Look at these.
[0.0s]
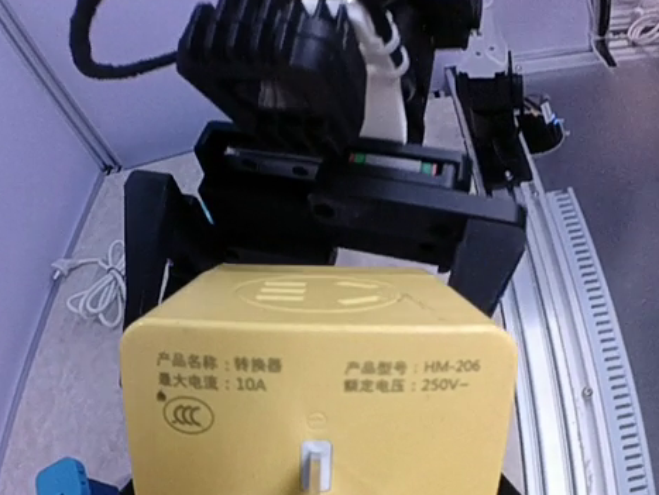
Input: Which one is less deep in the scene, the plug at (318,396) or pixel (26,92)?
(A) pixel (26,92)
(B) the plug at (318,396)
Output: (B)
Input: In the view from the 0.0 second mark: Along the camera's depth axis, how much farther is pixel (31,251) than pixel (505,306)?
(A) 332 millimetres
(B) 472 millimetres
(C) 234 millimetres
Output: (C)
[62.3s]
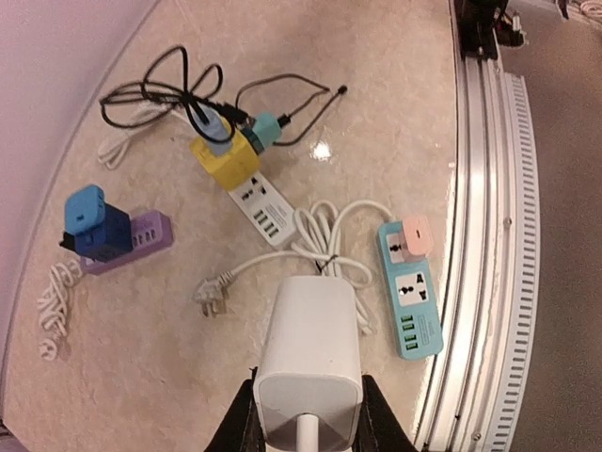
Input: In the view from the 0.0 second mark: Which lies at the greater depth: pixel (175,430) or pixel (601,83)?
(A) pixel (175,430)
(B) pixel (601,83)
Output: (B)
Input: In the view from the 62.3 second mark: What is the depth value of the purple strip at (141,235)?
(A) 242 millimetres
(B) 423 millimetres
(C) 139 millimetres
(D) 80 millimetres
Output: (B)
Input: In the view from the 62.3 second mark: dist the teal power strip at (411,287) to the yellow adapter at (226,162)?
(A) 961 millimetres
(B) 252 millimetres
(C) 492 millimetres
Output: (B)
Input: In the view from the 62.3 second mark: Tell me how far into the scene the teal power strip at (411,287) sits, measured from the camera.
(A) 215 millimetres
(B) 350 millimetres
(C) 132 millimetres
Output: (B)
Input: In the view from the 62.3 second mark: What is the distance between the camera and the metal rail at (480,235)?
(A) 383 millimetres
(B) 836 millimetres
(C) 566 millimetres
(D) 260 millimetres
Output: (A)
